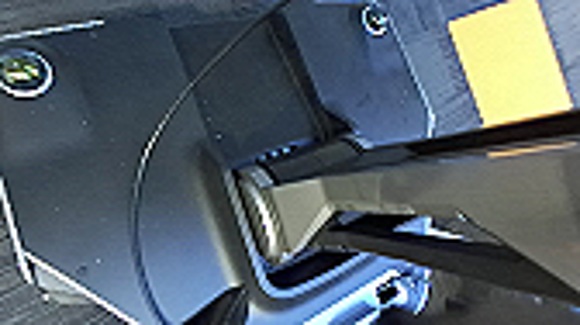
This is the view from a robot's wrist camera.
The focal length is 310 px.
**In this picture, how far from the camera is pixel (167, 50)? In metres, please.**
0.420 m

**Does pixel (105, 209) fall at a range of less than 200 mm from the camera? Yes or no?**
no

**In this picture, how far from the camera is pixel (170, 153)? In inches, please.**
15.4 in

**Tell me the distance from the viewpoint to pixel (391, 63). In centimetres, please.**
57.8 cm

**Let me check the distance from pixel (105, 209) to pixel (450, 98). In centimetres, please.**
108.8 cm

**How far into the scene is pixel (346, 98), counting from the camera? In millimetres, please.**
519 mm

